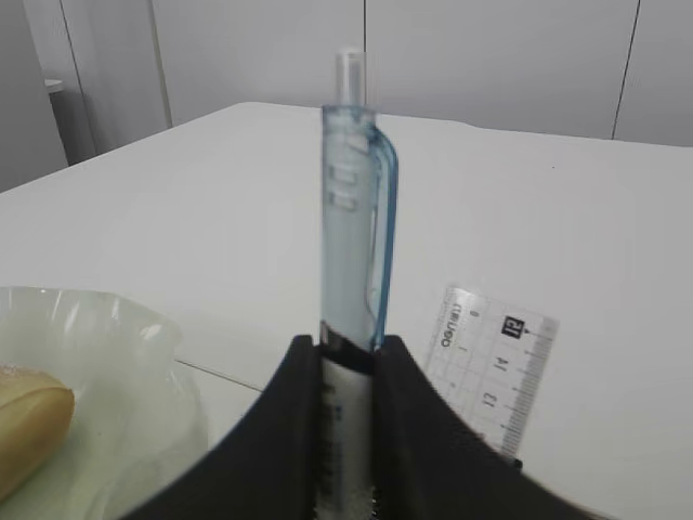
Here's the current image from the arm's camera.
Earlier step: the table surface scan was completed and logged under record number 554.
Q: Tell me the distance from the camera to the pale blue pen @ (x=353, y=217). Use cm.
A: 10.1 cm
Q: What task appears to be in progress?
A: The gripper appears to be picking up or moving a pen.
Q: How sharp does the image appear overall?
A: Slightly soft and blurry
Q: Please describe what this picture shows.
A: A dark gripper holds a pale blue pen upright above a white table, with a clear ruler behind it and a pale translucent bowl containing a yellowish-brown object on the left.
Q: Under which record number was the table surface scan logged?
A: Record number 554
